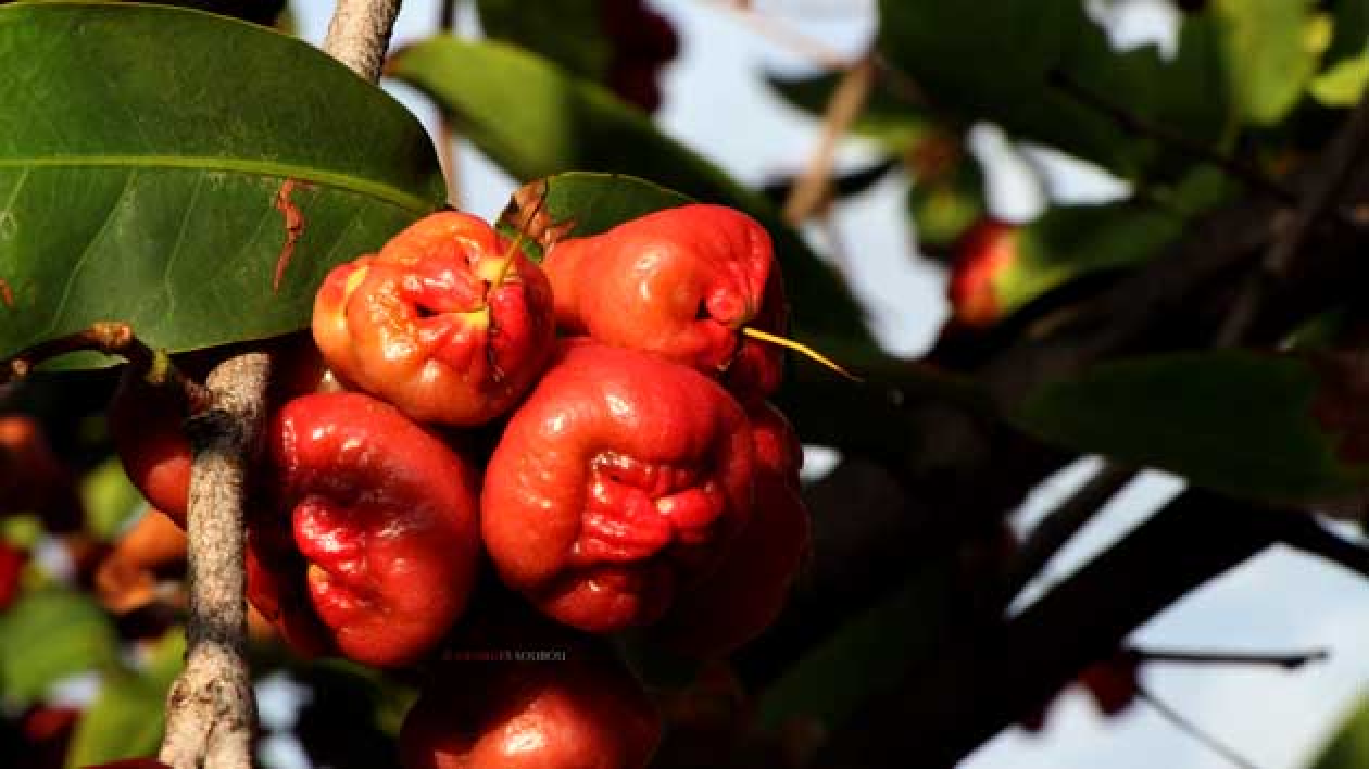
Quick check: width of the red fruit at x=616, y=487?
4.3 cm

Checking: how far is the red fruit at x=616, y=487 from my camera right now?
49.6 cm

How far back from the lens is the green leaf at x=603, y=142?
70.0 cm

